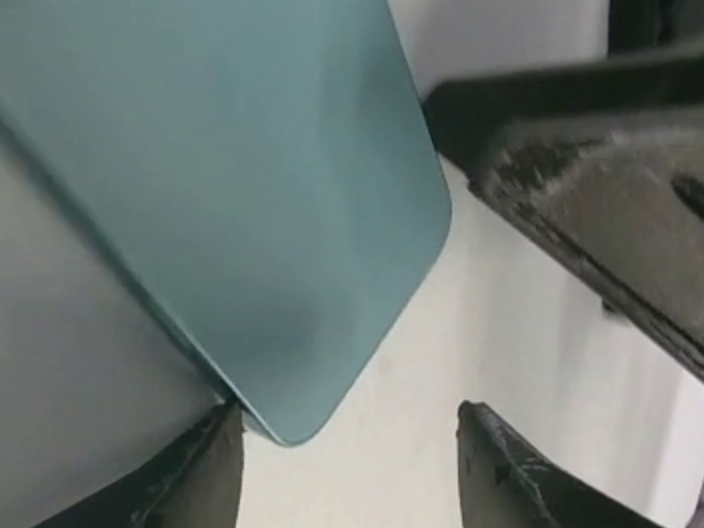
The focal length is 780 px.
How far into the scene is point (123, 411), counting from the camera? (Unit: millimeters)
129 millimeters.

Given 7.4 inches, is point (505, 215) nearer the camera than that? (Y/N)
Y.

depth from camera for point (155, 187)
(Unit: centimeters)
12.2 centimeters.

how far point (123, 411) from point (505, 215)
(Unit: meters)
0.075 meters.

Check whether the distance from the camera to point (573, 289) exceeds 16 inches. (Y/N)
N.

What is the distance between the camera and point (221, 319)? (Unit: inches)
5.5 inches.

